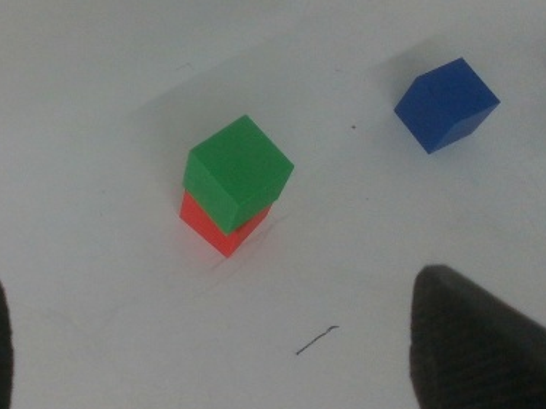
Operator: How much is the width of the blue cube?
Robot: 7.2cm
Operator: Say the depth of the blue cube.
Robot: 52.7cm
